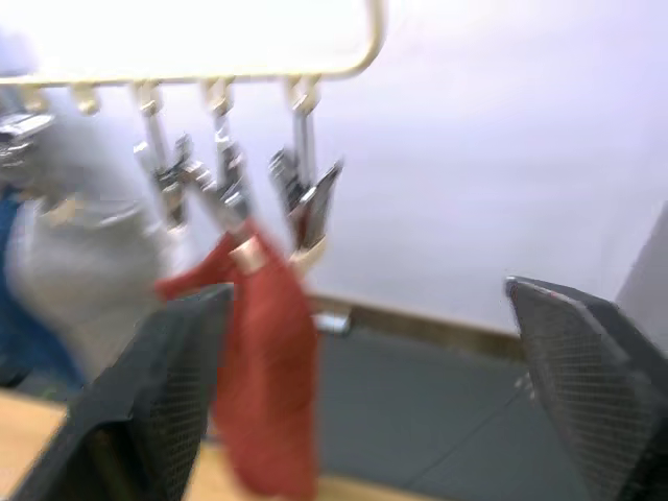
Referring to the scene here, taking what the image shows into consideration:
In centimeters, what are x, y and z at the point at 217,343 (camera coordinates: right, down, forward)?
(-2.6, 2.1, 9.1)

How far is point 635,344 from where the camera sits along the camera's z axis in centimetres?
6.7

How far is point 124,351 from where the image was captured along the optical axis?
73mm

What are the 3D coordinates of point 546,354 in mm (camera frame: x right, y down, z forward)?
(45, 22, 86)

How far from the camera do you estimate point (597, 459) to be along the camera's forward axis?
0.229ft

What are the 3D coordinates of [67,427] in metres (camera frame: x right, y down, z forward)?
(-0.040, 0.027, 0.060)

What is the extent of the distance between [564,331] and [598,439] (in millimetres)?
20

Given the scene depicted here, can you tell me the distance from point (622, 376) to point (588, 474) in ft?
0.071

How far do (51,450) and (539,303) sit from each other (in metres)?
0.094

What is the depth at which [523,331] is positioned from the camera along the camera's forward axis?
9.9cm

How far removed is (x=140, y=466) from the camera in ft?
0.202

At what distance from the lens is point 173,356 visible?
0.069m

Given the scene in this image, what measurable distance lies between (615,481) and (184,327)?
0.255 feet

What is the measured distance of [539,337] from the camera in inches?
3.53

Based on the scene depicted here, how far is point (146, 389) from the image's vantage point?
2.42 inches

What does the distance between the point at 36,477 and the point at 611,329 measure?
9.2 cm

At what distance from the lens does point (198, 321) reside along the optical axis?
0.261 feet
